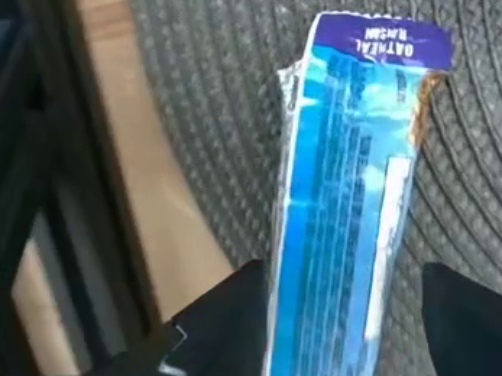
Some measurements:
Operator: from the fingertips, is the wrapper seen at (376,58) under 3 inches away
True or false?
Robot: True
